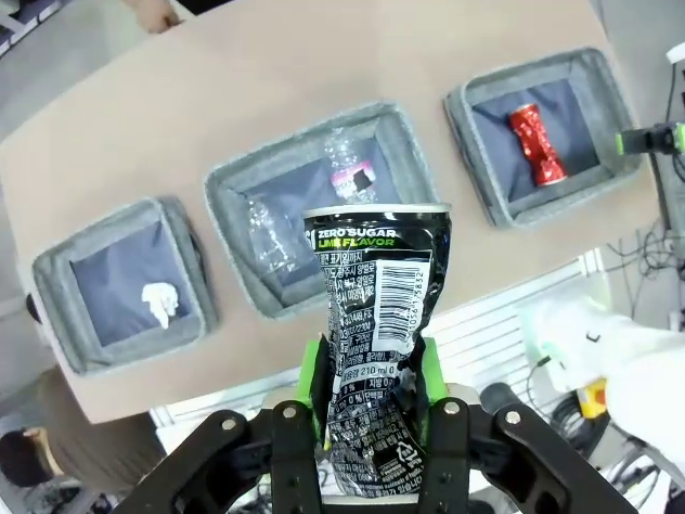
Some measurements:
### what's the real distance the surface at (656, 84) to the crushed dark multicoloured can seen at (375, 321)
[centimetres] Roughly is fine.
approx. 228 centimetres

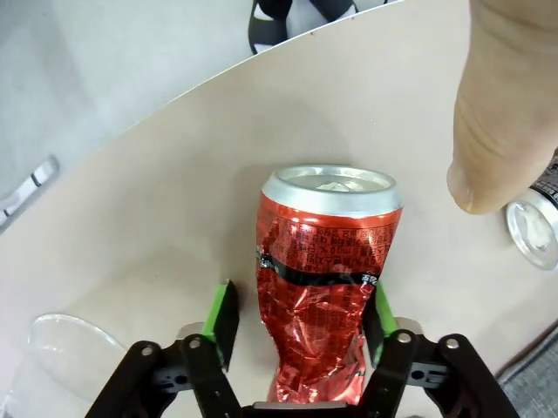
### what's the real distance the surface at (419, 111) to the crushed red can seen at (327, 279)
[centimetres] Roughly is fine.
approx. 9 centimetres

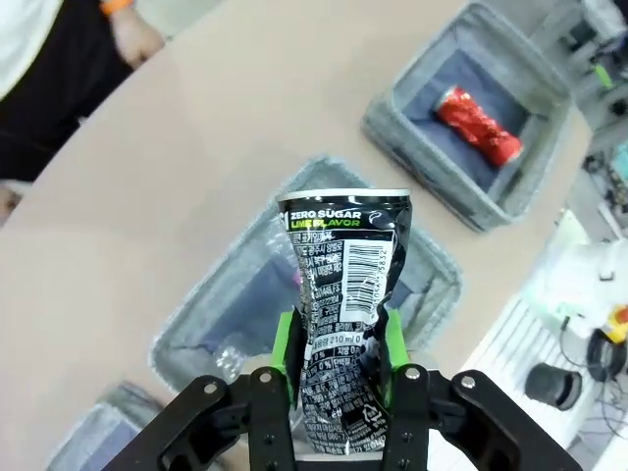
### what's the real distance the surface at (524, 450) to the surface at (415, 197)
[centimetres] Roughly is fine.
approx. 40 centimetres

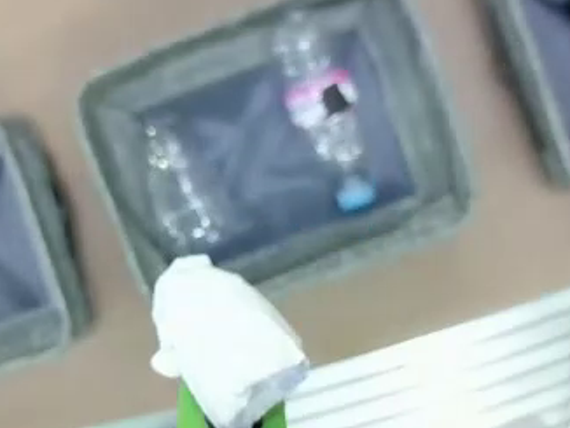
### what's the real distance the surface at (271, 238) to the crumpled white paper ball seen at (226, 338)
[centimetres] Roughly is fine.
approx. 46 centimetres

